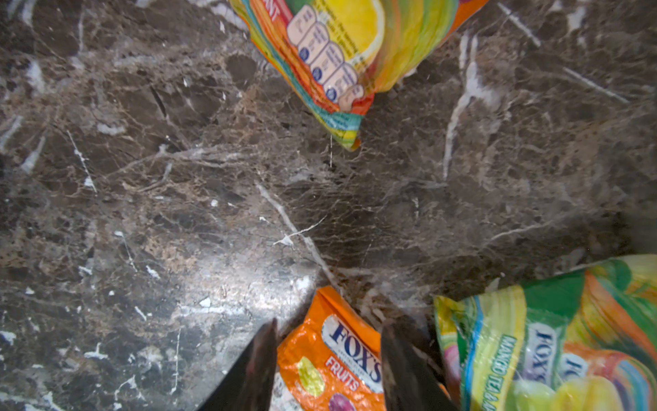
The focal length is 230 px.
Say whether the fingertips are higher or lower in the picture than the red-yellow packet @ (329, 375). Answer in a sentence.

The fingertips are higher in the picture.

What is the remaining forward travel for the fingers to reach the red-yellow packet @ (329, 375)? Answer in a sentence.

The approach-axis offset between the TCP and the red-yellow packet @ (329, 375) is 6 millimetres.

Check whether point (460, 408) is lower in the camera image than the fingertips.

Yes.

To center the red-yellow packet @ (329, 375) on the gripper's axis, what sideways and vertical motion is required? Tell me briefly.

It's 2 millimetres right and 38 millimetres down.

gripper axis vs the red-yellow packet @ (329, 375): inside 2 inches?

Yes.

